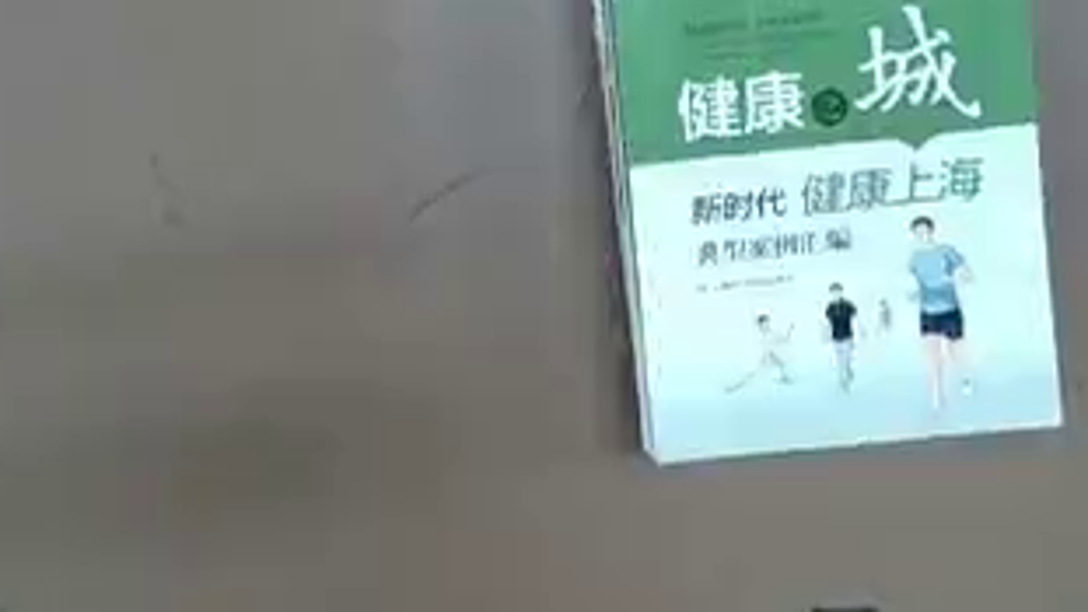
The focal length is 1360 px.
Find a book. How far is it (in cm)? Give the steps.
Location: (809, 33)
Edges: (615, 178), (1037, 139)
Span in pixels = √((1037 − 615)² + (178 − 139)²) = 424 px
Real span ≈ 17.6 cm
Depth = focal length × real span ÷ span in pixels = 1360 × 17.6 ÷ 424 = 56.5 cm
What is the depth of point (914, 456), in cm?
61.1
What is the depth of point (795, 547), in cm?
61.3
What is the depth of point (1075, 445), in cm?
61.2
